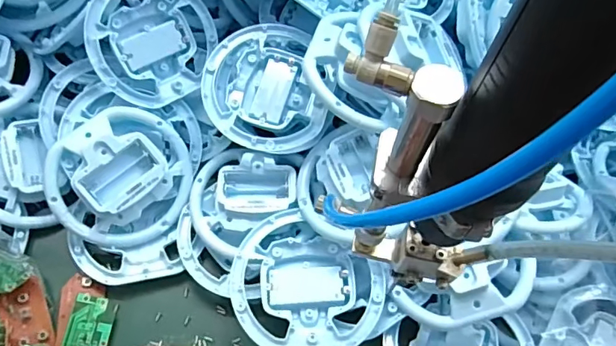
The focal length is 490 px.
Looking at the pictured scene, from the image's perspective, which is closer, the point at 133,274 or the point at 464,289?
the point at 464,289

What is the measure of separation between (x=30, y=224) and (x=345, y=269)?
0.808ft

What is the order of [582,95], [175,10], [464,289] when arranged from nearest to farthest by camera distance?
[582,95]
[464,289]
[175,10]

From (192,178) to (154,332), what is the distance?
0.392ft

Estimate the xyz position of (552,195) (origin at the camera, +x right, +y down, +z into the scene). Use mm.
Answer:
(175, 16, 355)

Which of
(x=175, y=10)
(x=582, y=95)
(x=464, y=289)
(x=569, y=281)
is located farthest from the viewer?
(x=175, y=10)

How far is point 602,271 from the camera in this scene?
0.37 m

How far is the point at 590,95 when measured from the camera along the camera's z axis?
0.13 metres

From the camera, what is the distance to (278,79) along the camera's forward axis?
0.39 meters

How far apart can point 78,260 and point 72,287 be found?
0.02 metres

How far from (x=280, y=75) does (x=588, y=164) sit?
0.26 m

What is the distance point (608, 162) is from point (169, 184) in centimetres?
35.7

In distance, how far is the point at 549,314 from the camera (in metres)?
0.36

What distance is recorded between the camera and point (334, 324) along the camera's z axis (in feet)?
1.10

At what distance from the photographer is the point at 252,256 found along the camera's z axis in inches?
13.90

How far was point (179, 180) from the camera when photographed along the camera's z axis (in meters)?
0.39

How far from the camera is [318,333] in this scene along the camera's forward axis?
13.12 inches

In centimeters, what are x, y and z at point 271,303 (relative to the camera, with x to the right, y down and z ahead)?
(-2.5, 9.0, 34.3)

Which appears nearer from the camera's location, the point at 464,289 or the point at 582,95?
the point at 582,95

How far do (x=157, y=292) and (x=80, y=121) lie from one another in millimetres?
144

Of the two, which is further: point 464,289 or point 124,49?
point 124,49

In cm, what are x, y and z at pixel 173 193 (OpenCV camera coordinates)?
(-10.7, 1.6, 39.1)

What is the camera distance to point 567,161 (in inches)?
16.17
